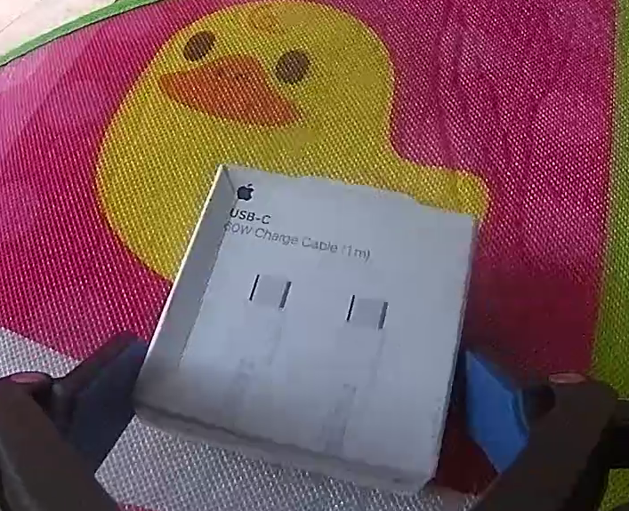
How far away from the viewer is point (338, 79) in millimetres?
210

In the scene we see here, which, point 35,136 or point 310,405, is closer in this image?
point 310,405

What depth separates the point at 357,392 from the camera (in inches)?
4.88

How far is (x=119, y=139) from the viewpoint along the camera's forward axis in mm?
200

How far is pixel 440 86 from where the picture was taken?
0.209 metres

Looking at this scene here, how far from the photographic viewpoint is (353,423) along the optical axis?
0.121m

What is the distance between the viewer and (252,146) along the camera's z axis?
19.8 cm

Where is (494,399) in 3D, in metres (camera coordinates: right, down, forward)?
(0.031, 0.025, 0.110)

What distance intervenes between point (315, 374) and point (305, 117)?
0.102 metres

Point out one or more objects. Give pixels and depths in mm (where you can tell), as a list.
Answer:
- white USB-C cable box (313, 324)
- mat (552, 86): 207 mm

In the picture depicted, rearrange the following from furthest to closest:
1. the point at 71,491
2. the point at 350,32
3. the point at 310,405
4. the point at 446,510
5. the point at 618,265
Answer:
the point at 350,32 > the point at 618,265 > the point at 446,510 > the point at 310,405 > the point at 71,491

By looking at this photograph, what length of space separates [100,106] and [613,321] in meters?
0.172

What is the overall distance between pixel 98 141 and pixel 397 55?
0.103 metres

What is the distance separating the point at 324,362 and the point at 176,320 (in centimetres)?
3.0

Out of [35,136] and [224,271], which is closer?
[224,271]

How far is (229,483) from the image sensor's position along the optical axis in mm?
154

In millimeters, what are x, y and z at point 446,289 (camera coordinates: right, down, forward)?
(27, 7, 137)

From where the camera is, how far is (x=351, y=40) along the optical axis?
21.7 cm
